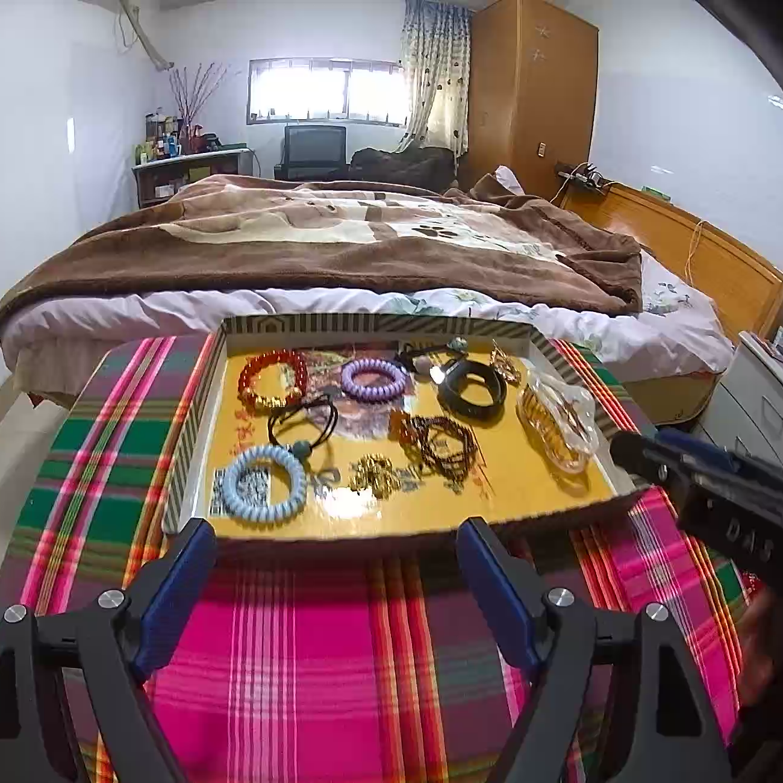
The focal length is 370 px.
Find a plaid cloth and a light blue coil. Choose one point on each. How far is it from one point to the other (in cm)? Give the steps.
Plaid cloth: at (367, 673), depth ≈ 15.1 cm
Light blue coil: at (237, 506), depth ≈ 21.2 cm
Difference in the image plane ≈ 10.4 cm
Depth difference = 21.2 - 15.1 = 6.1 cm
Distance = √(difference in the image plane² + depth difference²) = √(10.4² + 6.1²) = 12.1 cm
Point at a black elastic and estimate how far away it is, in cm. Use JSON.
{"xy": [448, 395], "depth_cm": 28.8}
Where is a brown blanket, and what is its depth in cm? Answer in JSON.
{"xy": [227, 232], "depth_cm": 74.7}
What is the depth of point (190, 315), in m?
0.522
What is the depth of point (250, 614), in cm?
17.1
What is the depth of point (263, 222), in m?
0.801
